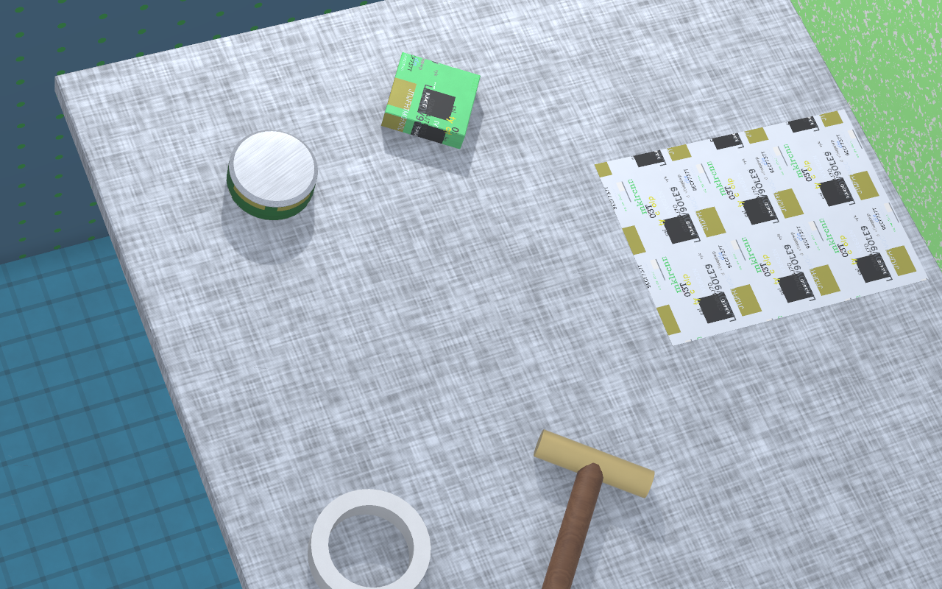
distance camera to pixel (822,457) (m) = 1.80
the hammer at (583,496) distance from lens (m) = 1.70
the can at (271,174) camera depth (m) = 1.78
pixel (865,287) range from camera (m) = 1.90
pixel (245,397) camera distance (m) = 1.71
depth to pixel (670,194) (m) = 1.90
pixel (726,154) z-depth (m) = 1.94
